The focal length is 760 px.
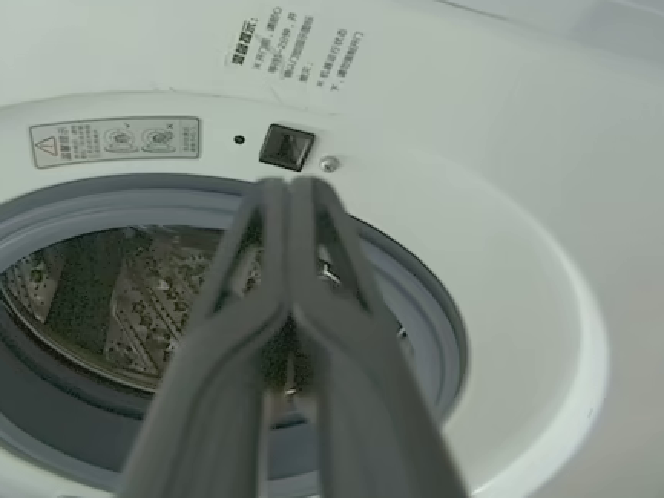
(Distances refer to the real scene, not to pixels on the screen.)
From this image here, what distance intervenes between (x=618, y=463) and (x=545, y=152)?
0.955ft

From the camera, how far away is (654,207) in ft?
1.20

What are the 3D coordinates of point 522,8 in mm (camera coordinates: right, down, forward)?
(77, -98, 302)

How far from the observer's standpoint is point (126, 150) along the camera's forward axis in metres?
0.35

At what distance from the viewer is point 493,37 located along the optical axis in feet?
0.97

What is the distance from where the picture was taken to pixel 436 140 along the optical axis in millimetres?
331

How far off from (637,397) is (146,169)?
1.068ft

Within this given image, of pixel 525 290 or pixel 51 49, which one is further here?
pixel 525 290

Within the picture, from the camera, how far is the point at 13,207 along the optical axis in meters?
0.38

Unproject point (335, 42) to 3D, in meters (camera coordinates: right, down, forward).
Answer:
(0.001, -0.082, 0.292)

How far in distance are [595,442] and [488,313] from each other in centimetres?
13.4

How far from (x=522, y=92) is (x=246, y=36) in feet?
0.38

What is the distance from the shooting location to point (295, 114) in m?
0.34

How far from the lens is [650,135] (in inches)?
13.15

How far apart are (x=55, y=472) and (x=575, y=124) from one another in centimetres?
46.1

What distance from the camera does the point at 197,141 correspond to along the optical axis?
13.84 inches

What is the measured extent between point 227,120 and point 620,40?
0.567 feet

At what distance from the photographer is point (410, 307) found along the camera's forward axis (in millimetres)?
437

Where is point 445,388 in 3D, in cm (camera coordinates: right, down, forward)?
(7.1, 8.6, 49.4)
